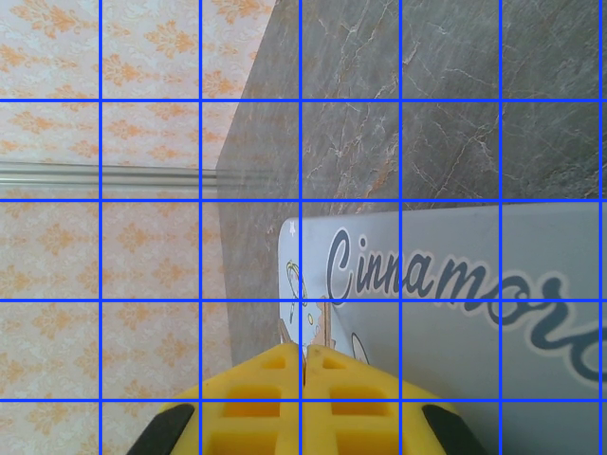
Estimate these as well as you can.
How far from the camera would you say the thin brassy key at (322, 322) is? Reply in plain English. The thin brassy key at (322, 322) sits about 12.4 cm away.
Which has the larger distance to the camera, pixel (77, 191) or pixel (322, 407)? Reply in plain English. Pixel (77, 191) is deeper.
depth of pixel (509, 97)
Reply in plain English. Depth: 14.0 cm.
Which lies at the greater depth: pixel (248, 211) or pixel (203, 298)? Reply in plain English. I think pixel (203, 298).
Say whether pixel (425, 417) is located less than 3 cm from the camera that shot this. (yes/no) no
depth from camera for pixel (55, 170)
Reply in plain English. Roughly 66.4 cm from the viewpoint.
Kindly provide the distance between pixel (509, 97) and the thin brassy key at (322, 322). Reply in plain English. Best guess: 11.0 cm.
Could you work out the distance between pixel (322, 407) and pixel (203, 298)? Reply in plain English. ~69.4 cm
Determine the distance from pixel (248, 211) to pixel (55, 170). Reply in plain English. Roughly 41.5 cm.
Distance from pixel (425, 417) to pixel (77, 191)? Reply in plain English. About 78.0 cm apart.
